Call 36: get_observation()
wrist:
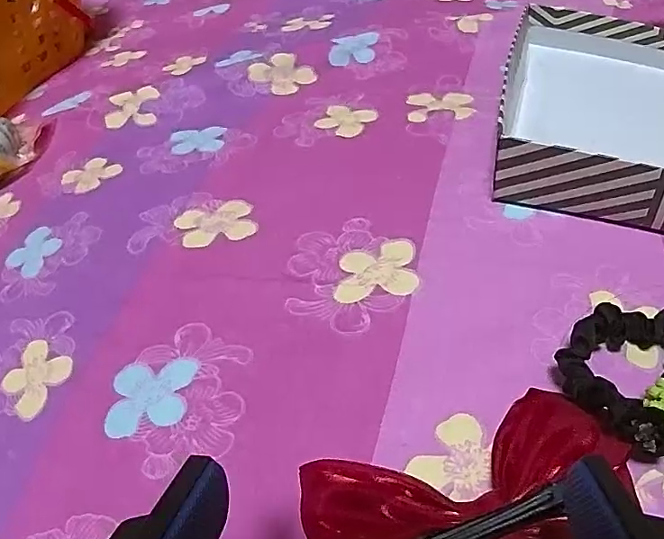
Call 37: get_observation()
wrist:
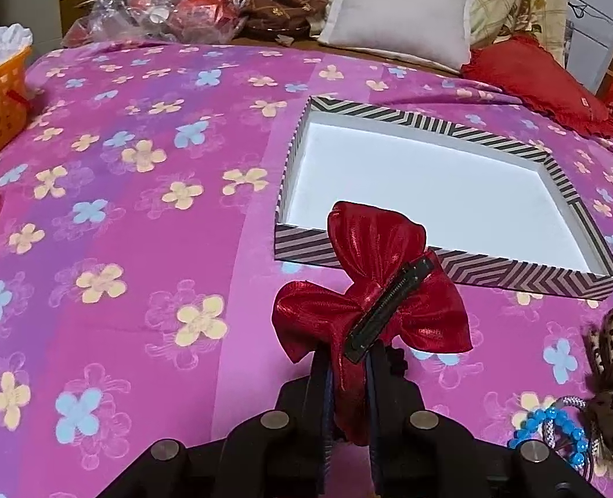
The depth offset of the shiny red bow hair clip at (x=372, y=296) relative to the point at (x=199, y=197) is -19 centimeters.
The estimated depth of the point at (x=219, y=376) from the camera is 20 centimeters.
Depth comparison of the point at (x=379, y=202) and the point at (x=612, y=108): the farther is the point at (x=612, y=108).
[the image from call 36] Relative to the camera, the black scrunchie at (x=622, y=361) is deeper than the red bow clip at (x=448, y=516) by 4 centimeters.
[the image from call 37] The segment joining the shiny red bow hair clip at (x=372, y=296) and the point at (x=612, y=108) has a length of 143 centimeters.
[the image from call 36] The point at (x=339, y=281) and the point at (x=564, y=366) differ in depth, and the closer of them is the point at (x=564, y=366).
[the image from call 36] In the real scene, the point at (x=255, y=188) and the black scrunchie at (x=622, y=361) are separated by 20 centimeters, point to point.
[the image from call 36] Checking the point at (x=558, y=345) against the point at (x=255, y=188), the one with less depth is the point at (x=558, y=345).
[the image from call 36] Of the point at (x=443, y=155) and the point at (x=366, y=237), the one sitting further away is the point at (x=443, y=155).
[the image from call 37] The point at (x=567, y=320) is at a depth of 25 centimeters.
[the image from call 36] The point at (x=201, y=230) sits 27 centimeters from the camera.
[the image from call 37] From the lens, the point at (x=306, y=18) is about 77 centimeters away.
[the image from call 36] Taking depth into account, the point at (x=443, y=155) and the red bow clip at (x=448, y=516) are 20 centimeters apart.
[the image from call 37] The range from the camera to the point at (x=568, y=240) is 32 centimeters.
